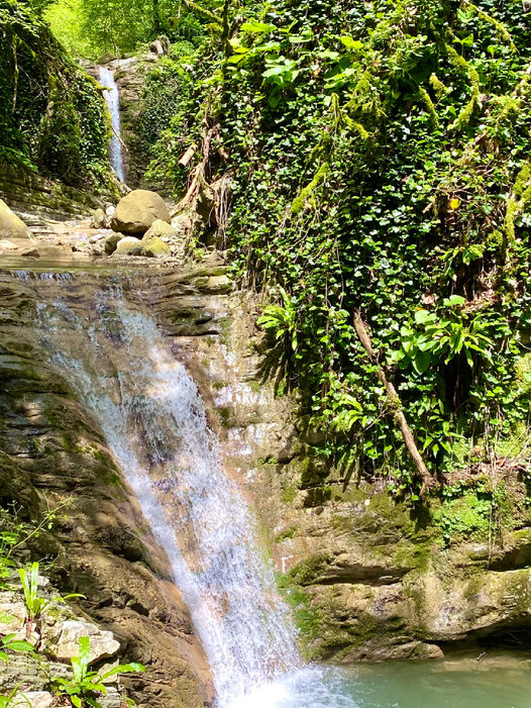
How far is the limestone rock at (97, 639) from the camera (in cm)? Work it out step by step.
Endpoints: (57, 641), (120, 645)
True size ≈ 32.3 cm
Size in the image = √((120 − 57)² + (645 − 641)²) = 63 px
Focal length ≈ 620 px
Distance = focal length × true size ÷ size in the image = 620 × 32.3 ÷ 63 = 317.9 cm
